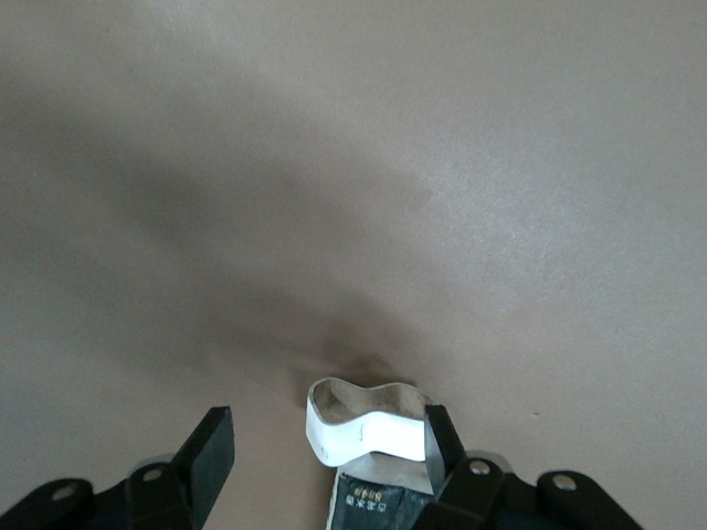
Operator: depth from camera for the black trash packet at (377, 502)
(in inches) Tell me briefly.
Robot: The depth of the black trash packet at (377, 502) is 7in.
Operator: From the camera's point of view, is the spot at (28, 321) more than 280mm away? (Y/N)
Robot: N.
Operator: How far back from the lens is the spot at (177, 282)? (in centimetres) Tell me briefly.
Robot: Along the camera's viewing axis, the spot at (177, 282) is 20cm out.
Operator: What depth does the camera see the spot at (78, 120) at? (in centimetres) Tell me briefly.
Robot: From the viewpoint of this photo, the spot at (78, 120) is 19cm away.
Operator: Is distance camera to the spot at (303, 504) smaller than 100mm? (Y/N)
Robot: N.
